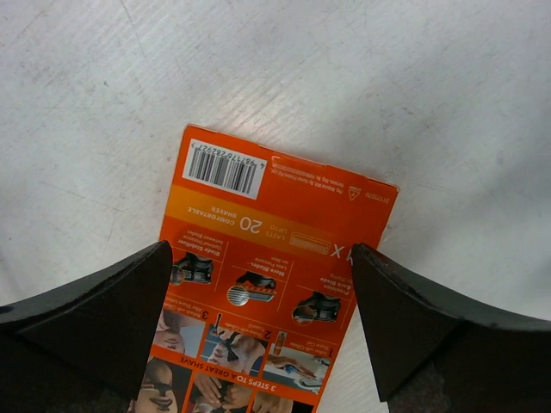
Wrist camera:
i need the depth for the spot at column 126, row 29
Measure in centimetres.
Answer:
approximately 16.5 centimetres
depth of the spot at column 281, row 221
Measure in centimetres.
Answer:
approximately 15.1 centimetres
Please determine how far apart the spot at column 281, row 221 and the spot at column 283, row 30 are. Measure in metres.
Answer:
approximately 0.091 metres
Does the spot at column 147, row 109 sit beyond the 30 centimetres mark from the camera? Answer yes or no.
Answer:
no
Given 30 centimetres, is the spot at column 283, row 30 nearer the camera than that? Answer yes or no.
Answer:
yes
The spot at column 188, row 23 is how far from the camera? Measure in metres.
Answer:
approximately 0.163 metres
